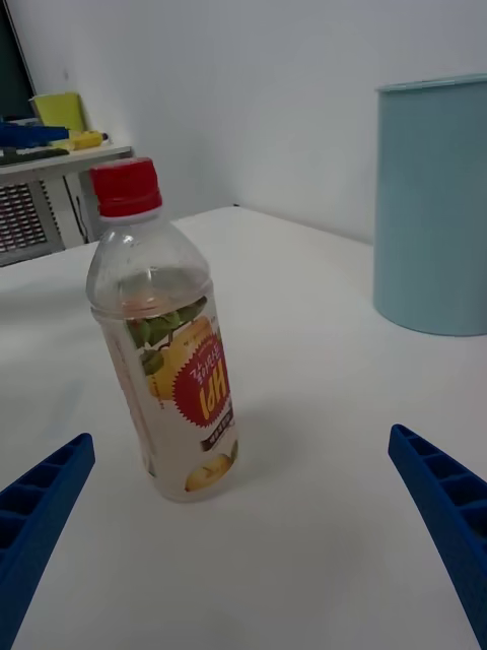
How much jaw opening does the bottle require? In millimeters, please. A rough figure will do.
60mm

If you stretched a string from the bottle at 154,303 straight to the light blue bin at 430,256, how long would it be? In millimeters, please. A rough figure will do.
279mm

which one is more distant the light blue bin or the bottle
The light blue bin

